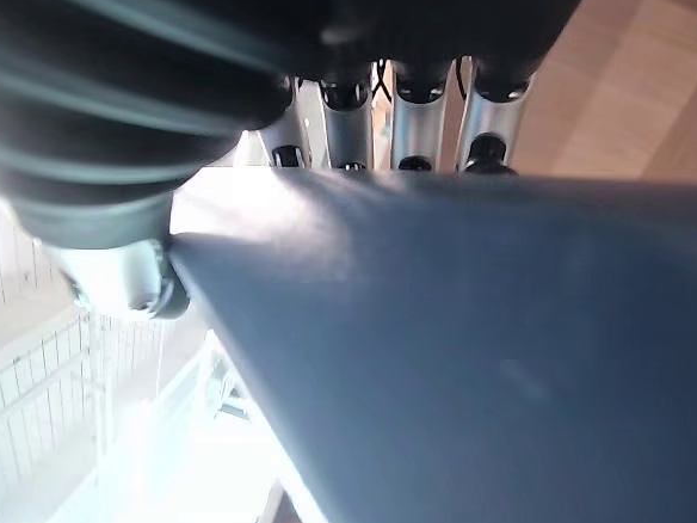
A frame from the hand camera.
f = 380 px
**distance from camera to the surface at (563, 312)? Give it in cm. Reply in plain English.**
Seen from the camera, the surface at (563, 312) lies at a depth of 6.2 cm.

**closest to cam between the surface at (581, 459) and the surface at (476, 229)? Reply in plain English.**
Of the two, the surface at (581, 459) and the surface at (476, 229), the one nearest the camera is the surface at (581, 459).

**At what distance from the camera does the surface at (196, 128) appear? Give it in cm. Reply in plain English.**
Looking through the camera, the surface at (196, 128) is about 6.5 cm away.

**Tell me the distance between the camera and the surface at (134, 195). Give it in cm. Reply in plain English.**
The z-distance from the camera to the surface at (134, 195) is 7.5 cm.

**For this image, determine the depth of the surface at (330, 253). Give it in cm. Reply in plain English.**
Looking through the camera, the surface at (330, 253) is about 8.4 cm away.

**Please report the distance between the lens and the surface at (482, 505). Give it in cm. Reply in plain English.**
In this image, the depth of the surface at (482, 505) is roughly 4.6 cm.

